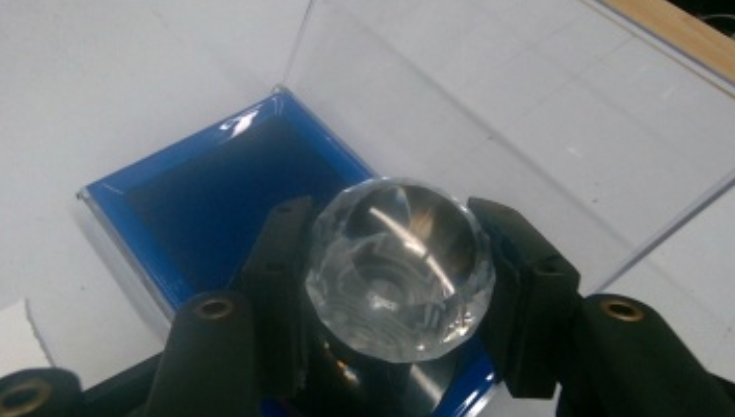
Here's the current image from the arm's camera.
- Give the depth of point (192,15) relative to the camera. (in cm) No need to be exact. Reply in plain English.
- Measured from the camera, point (192,15) is 23 cm away.
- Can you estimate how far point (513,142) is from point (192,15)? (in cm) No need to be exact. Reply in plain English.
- The segment joining point (192,15) and point (513,142) has a length of 17 cm.
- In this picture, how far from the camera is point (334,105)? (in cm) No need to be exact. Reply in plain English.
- The z-distance from the camera to point (334,105) is 21 cm.
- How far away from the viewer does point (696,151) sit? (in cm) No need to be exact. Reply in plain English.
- The camera sees point (696,151) at a depth of 23 cm.
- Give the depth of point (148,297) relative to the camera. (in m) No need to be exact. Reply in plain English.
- Looking through the camera, point (148,297) is about 0.15 m away.
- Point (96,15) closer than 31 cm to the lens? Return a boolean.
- True
